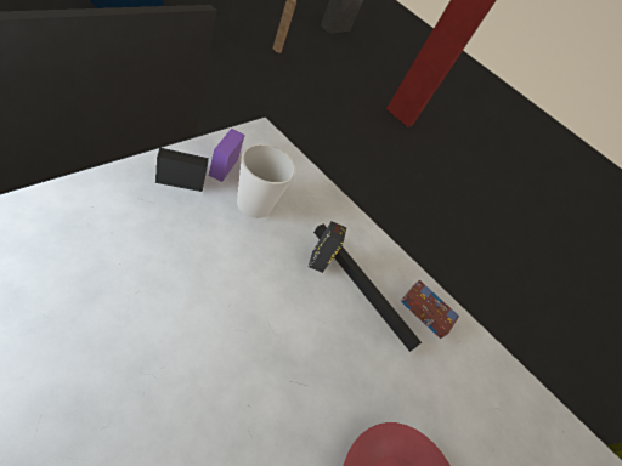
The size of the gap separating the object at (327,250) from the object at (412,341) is 12mm.
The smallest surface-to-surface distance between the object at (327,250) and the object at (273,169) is 82mm.
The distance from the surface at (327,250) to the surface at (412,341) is 178mm.
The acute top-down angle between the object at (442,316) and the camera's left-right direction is 41°.
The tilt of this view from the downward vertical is 43°.
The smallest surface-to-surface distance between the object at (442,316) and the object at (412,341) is 35mm.
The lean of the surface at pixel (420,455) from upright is 68°.
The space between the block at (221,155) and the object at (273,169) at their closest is 29mm.
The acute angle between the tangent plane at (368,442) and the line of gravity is 73°.
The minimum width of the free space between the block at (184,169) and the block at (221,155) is 19mm.
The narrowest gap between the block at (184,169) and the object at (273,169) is 47mm.
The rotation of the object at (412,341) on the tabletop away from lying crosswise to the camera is 51°.
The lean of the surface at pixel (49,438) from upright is 90°.
